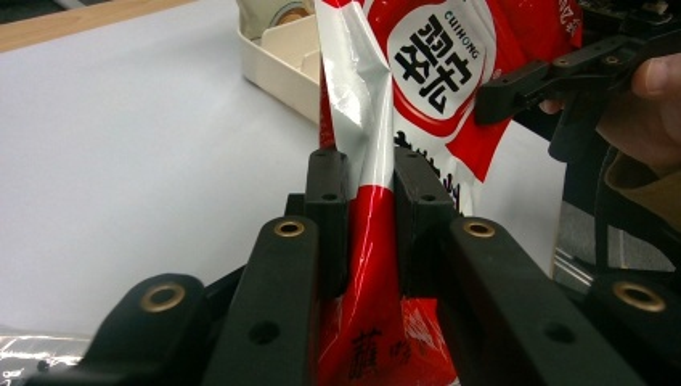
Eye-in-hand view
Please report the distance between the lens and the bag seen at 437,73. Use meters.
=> 0.155 meters
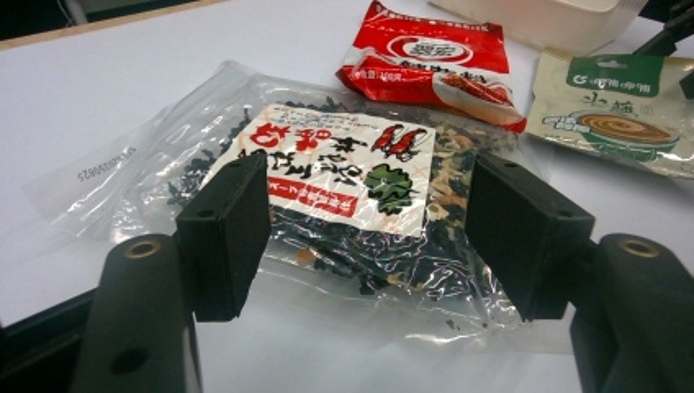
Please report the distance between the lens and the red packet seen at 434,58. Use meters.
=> 0.352 meters
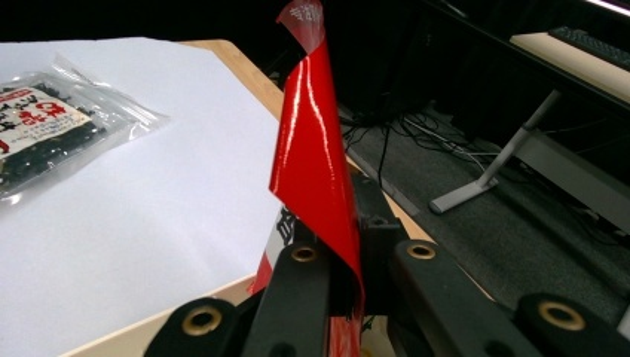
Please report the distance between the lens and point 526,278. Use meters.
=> 1.303 meters
